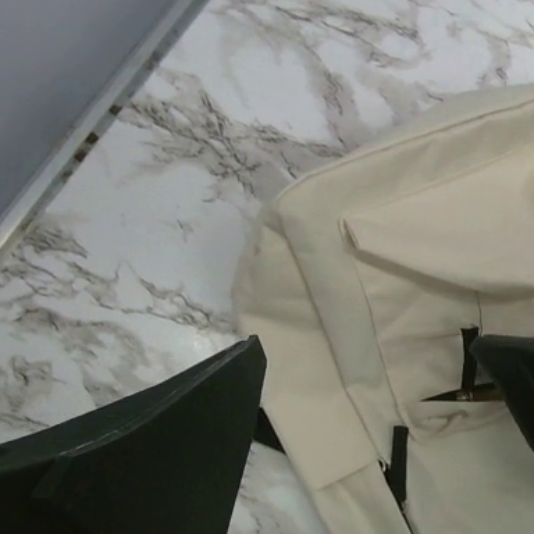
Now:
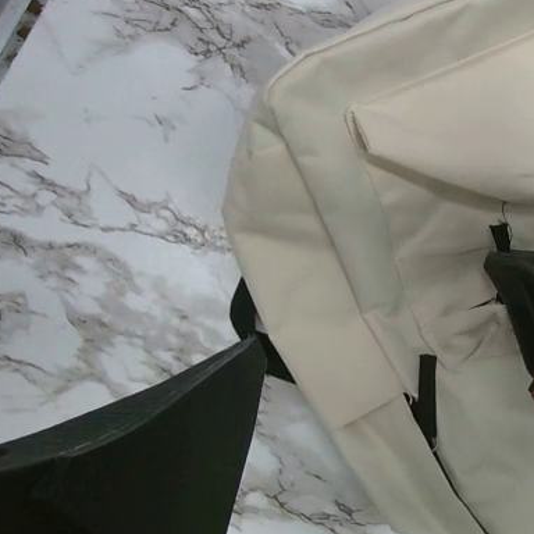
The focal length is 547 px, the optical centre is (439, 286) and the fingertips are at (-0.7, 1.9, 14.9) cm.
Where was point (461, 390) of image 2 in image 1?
[430, 461]
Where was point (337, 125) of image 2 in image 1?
[330, 229]
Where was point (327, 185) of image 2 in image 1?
[320, 277]
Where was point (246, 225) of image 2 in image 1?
[250, 308]
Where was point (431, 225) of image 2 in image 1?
[410, 313]
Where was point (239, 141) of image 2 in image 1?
[246, 242]
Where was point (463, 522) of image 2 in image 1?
out of view
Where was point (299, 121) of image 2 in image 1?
[300, 225]
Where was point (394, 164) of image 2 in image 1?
[379, 259]
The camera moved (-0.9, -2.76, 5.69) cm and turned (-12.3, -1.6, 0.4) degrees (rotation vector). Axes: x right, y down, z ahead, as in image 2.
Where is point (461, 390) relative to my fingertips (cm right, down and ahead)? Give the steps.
Match in image 1: (430, 461)
Lens distortion: small
Corrected for the turn = (430, 461) rotated by (12.3, 1.6, -0.4) degrees = (446, 338)
Shift in y = 338 − 390 = -52 px
Pixels from centre = 338 − 286 = 52 px
Depth = (focal length × move down − pixels from centre × move ahead) ÷ shift = (547 × (-2.76) − 52 × 5.69) ÷ (-52) = (-1509.72 − 295.88) ÷ (-52) = -1805.6 ÷ (-52) = 34.7 cm
Right of the camera = (x − centre x) × depth ÷ focal length = (461 − 439) × 34.7 ÷ 547 = 1.4 cm
Down from the camera = (y − centre y) × depth ÷ focal length = (390 − 286) × 34.7 ÷ 547 = 6.6 cm
From the fingertips = (right, down, depth) − fingertips = (1.4, 6.6, 34.7) − (-0.7, 1.9, 14.9) = (2.1, 4.7, 19.8) cm
If I closed now, would that point be between the fingertips? no
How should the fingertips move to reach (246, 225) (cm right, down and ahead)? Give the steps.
Match in image 1: (250, 308)
Lens distortion: small
Corrected for the turn = (250, 308) rotated by (12.3, 1.6, -0.4) degrees = (264, 191)
Shift in y = 191 − 225 = -34 px
Pixels from centre = 191 − 286 = -95 px
Depth = (focal length × move down − pixels from centre × move ahead) ÷ shift = (547 × (-2.76) − (-95) × 5.69) ÷ (-34) = (-1509.72 − (-540.55)) ÷ (-34) = -969.17 ÷ (-34) = 28.5 cm
Right of the camera = (x − centre x) × depth ÷ focal length = (246 − 439) × 28.5 ÷ 547 = -10.1 cm
Down from the camera = (y − centre y) × depth ÷ focal length = (225 − 286) × 28.5 ÷ 547 = -3.2 cm
From the fingertips = (right, down, depth) − fingertips = (-10.1, -3.2, 28.5) − (-0.7, 1.9, 14.9) = (-9.4, -5.1, 13.6) cm
If I closed now, would that point be between the fingertips? no
